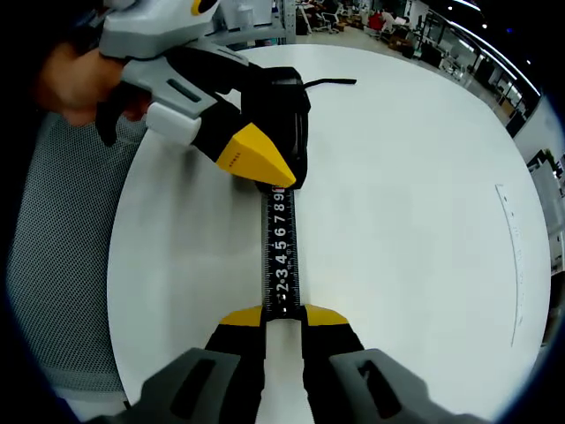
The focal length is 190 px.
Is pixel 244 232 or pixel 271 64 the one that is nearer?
pixel 244 232

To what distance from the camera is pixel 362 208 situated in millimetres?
149

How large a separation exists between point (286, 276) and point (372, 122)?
202mm

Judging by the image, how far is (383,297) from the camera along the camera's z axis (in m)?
0.121

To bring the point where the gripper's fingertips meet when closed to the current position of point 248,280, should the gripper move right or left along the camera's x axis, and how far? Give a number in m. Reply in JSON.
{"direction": "left", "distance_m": 0.031}

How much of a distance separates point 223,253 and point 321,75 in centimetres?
30.1

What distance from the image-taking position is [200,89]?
3.24 inches

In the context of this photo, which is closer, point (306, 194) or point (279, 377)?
point (279, 377)

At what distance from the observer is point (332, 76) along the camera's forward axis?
0.237 metres

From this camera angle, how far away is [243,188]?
0.161 meters

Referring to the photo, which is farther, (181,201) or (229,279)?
(181,201)

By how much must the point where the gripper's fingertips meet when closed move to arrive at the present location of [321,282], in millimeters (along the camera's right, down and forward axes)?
(23, -15, 4)

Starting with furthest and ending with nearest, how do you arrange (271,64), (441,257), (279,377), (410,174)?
(271,64) → (410,174) → (441,257) → (279,377)

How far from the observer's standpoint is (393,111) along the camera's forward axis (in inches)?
7.88

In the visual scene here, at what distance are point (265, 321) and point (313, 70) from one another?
0.355 metres

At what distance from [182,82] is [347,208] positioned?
0.496 ft

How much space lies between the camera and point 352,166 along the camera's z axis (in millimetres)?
165

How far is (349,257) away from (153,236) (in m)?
0.178

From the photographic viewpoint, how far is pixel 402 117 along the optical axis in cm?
19.7

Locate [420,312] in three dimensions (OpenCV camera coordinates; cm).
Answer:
(11.6, 8.0, 11.2)

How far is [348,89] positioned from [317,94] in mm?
55

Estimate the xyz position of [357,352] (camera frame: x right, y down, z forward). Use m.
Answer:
(0.029, 0.053, 0.056)

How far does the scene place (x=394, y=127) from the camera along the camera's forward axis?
0.187 m

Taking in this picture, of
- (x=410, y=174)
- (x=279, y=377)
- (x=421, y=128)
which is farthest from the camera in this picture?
(x=421, y=128)

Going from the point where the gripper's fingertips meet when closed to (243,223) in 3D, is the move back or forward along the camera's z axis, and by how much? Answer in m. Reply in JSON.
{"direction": "forward", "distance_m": 0.023}

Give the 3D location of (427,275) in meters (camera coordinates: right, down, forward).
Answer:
(0.126, 0.050, 0.123)

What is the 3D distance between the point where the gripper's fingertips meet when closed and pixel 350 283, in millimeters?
47
